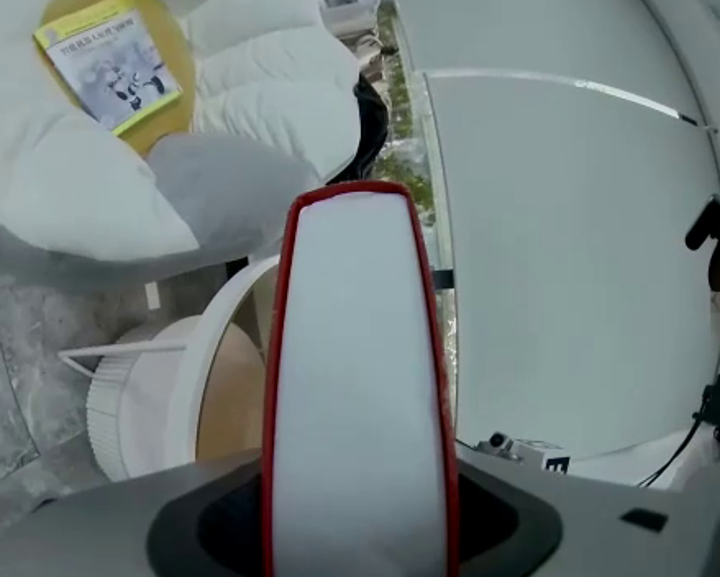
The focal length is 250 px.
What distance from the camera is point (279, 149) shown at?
425 mm

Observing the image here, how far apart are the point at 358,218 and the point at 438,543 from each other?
0.132m

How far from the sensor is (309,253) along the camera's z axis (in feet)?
0.352

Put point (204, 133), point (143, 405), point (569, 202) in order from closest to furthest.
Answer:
point (143, 405), point (204, 133), point (569, 202)

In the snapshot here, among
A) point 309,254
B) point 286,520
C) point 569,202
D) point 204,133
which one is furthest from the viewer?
point 569,202

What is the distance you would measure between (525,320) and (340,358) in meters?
0.978

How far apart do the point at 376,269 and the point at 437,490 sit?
8.6 centimetres

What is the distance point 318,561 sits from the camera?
0.051 m

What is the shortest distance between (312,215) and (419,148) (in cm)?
124.7

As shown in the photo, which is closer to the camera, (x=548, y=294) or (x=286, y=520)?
(x=286, y=520)

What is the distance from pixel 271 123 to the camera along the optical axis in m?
0.434

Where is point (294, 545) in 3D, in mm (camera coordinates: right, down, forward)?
(-23, 86, 55)

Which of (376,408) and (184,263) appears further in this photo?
(184,263)

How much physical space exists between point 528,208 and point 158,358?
3.717ft

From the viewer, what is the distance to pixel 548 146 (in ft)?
2.588

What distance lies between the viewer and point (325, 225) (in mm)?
113

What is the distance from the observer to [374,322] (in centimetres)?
9.3

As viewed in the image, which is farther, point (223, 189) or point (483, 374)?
point (483, 374)

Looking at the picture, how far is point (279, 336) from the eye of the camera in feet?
0.301

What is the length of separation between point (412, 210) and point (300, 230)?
0.052 metres

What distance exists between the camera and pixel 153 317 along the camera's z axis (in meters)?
0.486

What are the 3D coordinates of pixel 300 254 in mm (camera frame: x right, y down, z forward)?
(-26, -15, 107)

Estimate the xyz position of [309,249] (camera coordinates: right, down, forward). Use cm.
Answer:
(-2.2, -1.7, 10.8)
